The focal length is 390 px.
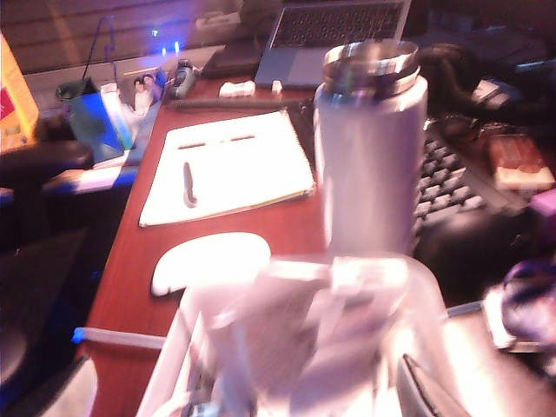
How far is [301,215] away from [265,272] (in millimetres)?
268

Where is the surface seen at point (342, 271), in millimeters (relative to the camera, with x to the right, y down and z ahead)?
(30, 32, 198)

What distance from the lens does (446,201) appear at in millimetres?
377

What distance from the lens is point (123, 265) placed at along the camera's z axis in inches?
16.52

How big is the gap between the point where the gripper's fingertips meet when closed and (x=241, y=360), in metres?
0.12

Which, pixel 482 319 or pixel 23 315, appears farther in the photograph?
pixel 23 315

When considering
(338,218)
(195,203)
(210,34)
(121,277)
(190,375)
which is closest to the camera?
(190,375)

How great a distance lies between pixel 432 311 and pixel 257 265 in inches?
7.73

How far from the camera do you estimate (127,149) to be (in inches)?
40.84

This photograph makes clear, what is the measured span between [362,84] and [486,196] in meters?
0.22

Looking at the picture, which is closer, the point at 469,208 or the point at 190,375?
the point at 190,375

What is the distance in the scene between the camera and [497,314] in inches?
11.93

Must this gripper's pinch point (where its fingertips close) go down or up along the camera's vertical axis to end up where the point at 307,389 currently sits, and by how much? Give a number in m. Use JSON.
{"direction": "down", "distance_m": 0.053}

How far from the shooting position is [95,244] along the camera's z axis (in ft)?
2.86

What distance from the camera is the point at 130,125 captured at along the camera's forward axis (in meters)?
1.07

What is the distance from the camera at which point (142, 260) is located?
42.3 centimetres

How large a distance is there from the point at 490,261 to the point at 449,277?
35 mm

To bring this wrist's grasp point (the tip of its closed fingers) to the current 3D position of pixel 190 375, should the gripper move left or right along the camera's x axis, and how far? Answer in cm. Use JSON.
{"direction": "left", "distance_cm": 4.4}

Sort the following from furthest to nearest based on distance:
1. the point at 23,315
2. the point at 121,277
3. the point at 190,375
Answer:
the point at 23,315, the point at 121,277, the point at 190,375

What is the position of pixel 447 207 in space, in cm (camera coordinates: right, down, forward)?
(15.3, 0.0, 36.8)

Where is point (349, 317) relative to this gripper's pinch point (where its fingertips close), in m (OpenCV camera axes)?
(0.042, 0.017, 0.099)

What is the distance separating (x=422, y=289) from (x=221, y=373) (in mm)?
120

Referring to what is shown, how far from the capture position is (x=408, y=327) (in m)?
0.21

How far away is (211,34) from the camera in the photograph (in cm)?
119.6

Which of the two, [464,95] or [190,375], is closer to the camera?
[190,375]

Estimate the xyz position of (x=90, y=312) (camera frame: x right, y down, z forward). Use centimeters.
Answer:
(-17.7, 9.7, 36.6)

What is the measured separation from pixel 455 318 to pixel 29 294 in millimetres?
763
